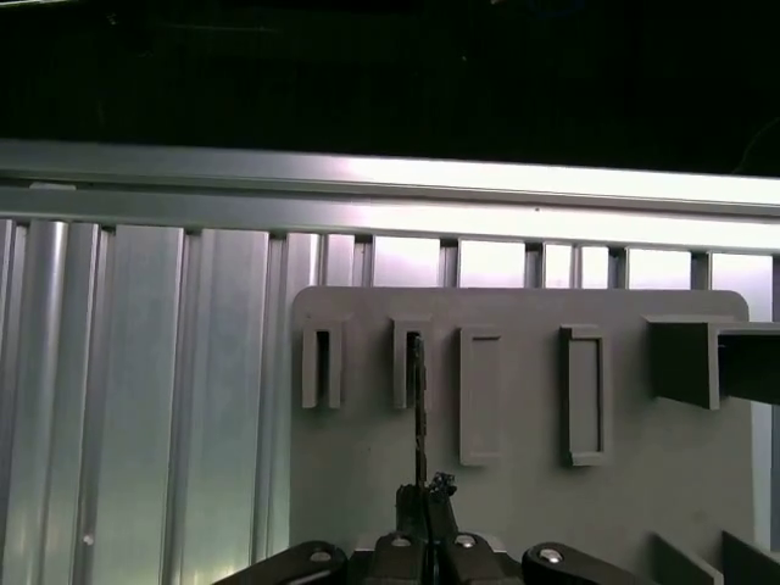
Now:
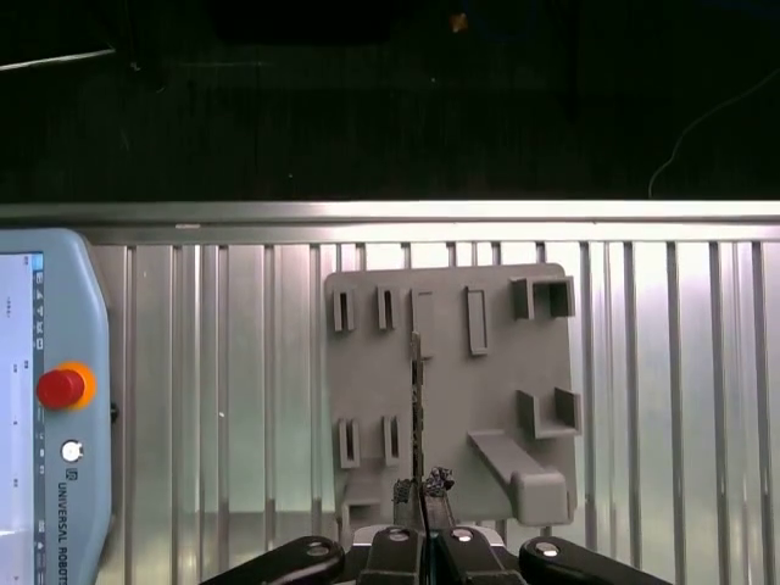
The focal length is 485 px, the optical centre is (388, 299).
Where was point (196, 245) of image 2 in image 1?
[58, 222]
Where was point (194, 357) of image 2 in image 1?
[37, 433]
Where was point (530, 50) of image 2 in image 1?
[582, 31]
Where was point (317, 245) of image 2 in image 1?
[283, 234]
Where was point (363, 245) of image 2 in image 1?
[370, 238]
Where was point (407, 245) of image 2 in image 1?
[453, 243]
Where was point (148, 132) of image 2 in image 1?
[125, 102]
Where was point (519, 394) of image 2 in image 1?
[658, 544]
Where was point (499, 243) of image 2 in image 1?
[623, 248]
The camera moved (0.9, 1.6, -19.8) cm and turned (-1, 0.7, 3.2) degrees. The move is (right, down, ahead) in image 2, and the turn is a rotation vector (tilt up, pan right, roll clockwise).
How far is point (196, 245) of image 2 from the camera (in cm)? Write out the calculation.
In image 1: (58, 222)
Lens distortion: small
With the camera's turn undone = (58, 222) rotated by (1, -0.7, -3.2) degrees = (44, 232)
Parallax in x = 44 - 196 = -152 px
Pixels from centre = 44 - 388 = -344 px
Depth = (focal length * move right - pixels from centre * move ahead) / parallax = (485 * 0.9 - (-344) * (-19.8)) / (-152) = (436.5 - 6811.2) / (-152) = -6374.7 / (-152) = 41.9 cm
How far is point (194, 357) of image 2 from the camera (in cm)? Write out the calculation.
In image 1: (37, 433)
Lens distortion: small
With the camera's turn undone = (37, 433) rotated by (1, -0.7, -3.2) degrees = (38, 445)
Parallax in x = 38 - 194 = -156 px
Pixels from centre = 38 - 388 = -350 px
Depth = (focal length * move right - pixels from centre * move ahead) / parallax = (485 * 0.9 - (-350) * (-19.8)) / (-156) = (436.5 - 6930) / (-156) = -6493.5 / (-156) = 41.6 cm
